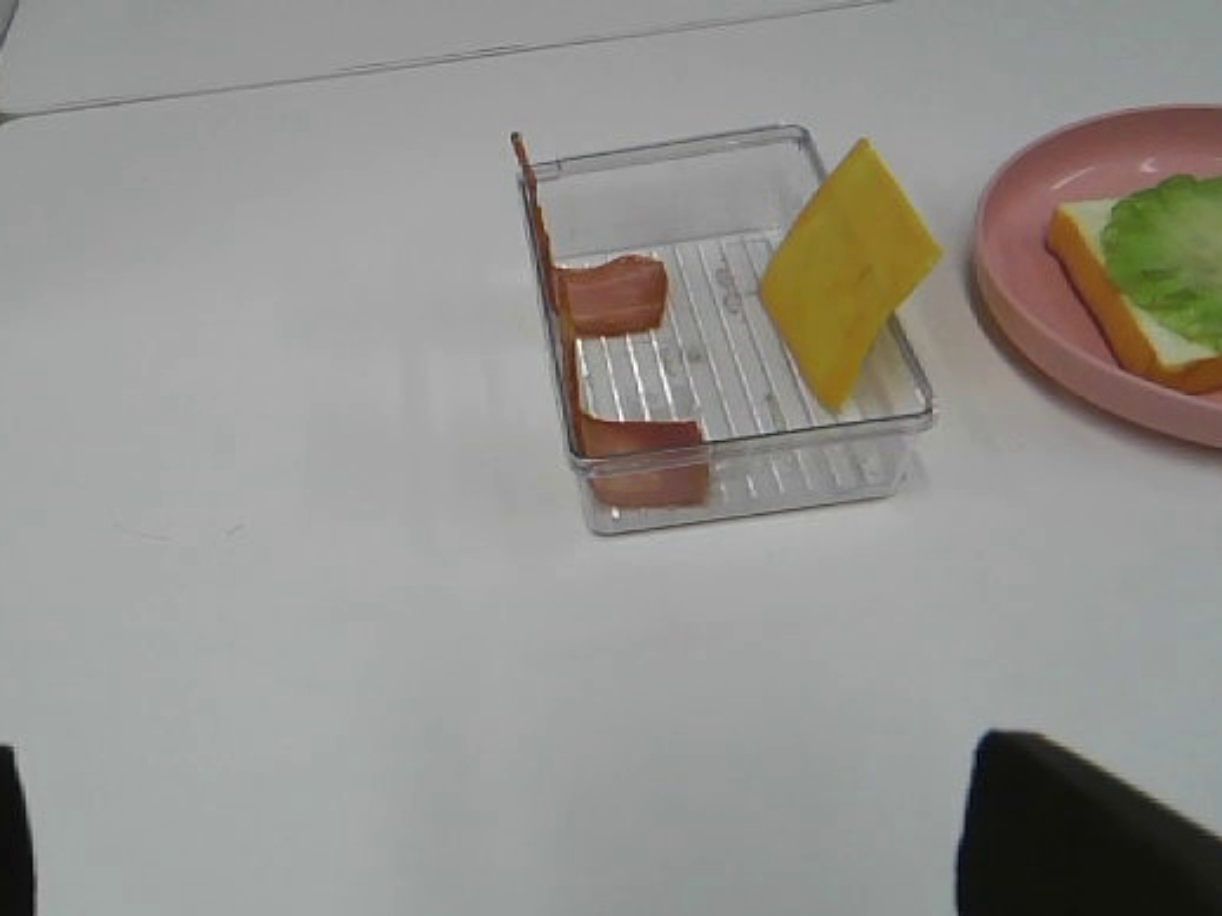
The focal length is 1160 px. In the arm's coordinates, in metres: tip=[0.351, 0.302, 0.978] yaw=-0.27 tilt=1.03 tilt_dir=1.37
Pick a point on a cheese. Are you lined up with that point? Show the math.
Cheese: pixel (858, 248)
Where the gripper would land if it went straight down: below the image
Gap right in the image ≈ 0.129 m
Gap up in the image ≈ 0.320 m
Image right, in the arm's axes = (cos(yaw), sin(yaw)) = (cos(-0.27), sin(-0.27)) = (0.964, -0.267)
Image up, in the arm's axes = (-sin(yaw), cos(yaw)) = (0.267, 0.964)
Move = gap right × image right + gap up × image up = 0.129 × (0.964, -0.267) + 0.320 × (0.267, 0.964) = (0.210, 0.274) m
Goal = tip + move = (0.351, 0.302) + (0.210, 0.274) = (0.561, 0.576) m
Distance to move = √(0.210² + 0.274²) = 0.345 m
Lined up (within 0.02 m)? 0.345 ≥ 0.02, so no
